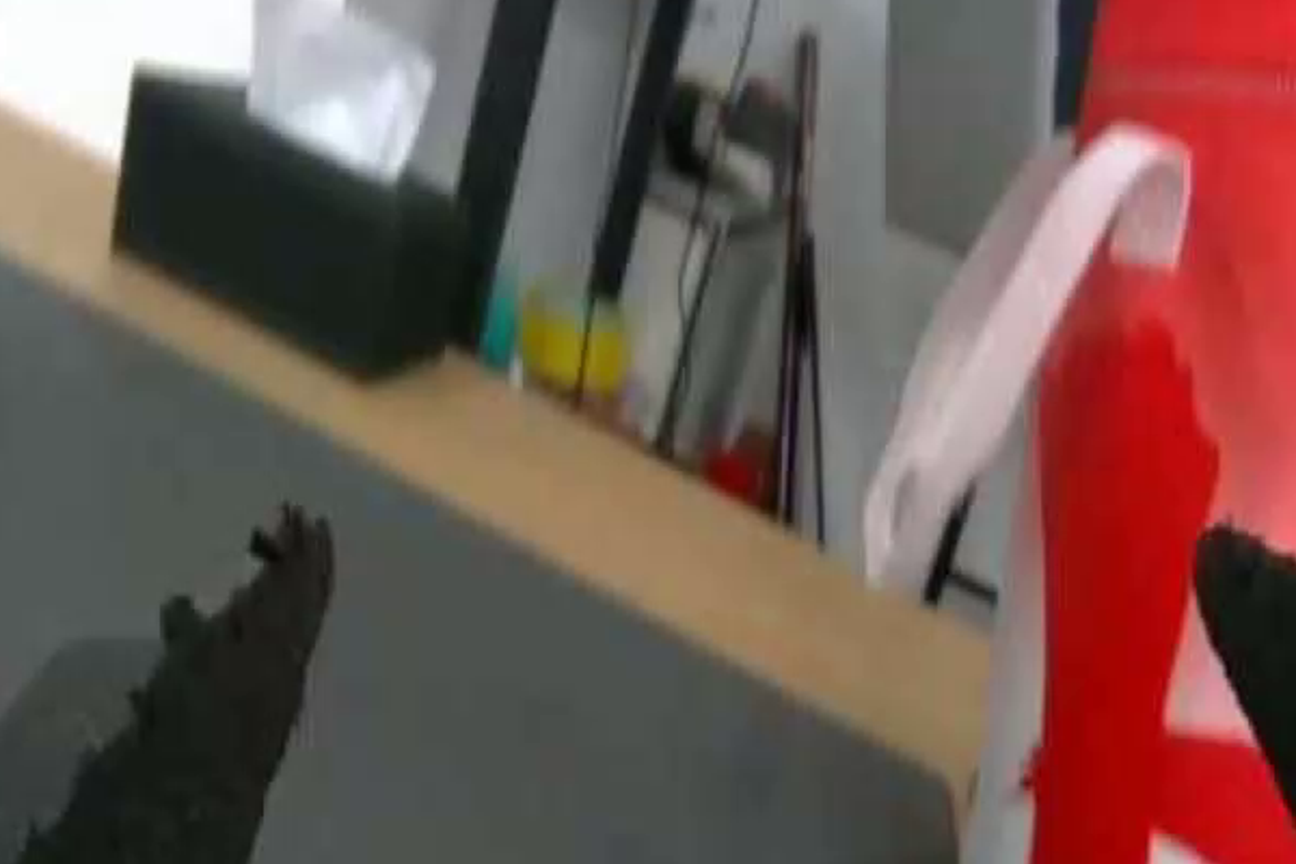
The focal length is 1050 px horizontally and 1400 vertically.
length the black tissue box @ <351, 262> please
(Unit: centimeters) Somewhere around 33.0 centimeters.
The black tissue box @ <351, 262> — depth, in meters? Roughly 0.714 meters from the viewpoint.
